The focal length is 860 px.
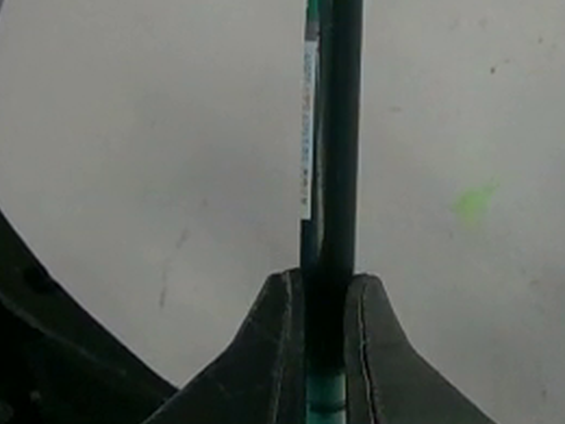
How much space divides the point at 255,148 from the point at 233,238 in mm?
42

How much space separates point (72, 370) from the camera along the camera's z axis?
0.198 meters

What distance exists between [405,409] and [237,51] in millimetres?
330

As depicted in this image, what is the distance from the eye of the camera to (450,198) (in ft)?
1.029

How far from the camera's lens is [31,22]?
21.70 inches

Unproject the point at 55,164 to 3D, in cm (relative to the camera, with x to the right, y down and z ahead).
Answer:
(-13.4, -2.9, 51.4)

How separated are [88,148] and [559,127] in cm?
29.0

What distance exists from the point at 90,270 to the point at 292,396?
40.0cm

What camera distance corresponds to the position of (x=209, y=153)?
414mm

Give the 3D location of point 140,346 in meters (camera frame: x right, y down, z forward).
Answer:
(-0.071, 0.067, 0.442)

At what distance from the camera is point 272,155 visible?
1.255 feet

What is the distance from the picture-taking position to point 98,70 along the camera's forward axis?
48.8 cm

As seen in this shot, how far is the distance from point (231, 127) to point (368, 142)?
0.279ft

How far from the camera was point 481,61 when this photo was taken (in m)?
0.307

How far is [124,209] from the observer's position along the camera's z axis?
1.510 ft

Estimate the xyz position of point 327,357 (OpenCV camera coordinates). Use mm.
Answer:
(7, 23, 138)

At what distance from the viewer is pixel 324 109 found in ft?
0.448

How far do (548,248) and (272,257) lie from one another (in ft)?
0.437
